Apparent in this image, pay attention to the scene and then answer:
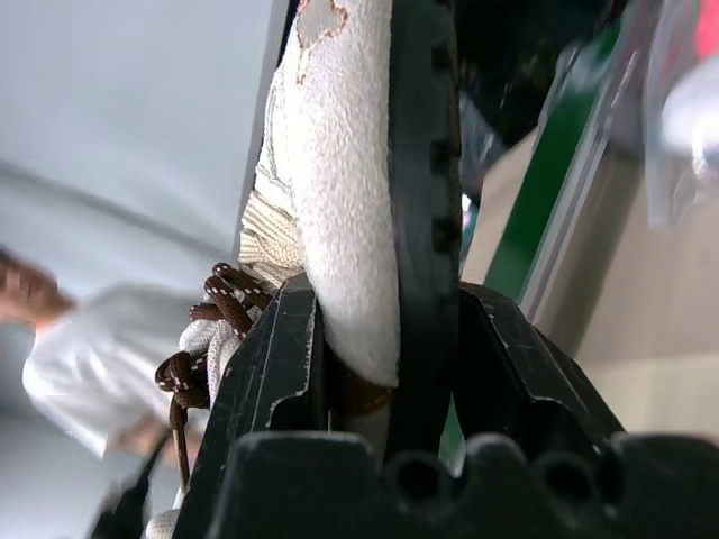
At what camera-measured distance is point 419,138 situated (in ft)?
0.226

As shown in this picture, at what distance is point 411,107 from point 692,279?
31.6cm

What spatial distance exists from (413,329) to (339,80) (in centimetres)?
4.1

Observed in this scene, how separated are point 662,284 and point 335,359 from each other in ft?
1.088

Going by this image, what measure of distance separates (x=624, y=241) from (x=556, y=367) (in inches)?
14.25

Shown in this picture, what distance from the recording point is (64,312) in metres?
1.008

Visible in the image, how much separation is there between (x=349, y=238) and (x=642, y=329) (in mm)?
327

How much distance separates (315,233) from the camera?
72mm

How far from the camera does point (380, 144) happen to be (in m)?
0.069

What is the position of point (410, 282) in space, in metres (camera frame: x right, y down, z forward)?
(0.009, 0.002, 0.068)

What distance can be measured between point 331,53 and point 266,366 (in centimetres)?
5.0

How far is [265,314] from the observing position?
0.072 metres

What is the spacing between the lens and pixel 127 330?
985mm

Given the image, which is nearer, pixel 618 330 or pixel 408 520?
pixel 408 520

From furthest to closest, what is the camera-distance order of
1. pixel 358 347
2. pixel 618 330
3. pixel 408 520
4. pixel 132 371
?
pixel 132 371, pixel 618 330, pixel 358 347, pixel 408 520

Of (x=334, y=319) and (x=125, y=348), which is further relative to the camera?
(x=125, y=348)

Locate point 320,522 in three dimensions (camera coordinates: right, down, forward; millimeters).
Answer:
(-4, 28, 48)

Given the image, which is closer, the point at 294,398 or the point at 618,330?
the point at 294,398

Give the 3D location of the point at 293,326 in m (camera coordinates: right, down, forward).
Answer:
(-0.009, 0.009, 0.067)

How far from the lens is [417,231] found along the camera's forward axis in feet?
0.223

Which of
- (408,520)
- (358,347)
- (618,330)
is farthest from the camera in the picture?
(618,330)

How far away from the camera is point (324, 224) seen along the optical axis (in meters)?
0.071

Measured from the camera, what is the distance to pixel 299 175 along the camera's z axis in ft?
0.240
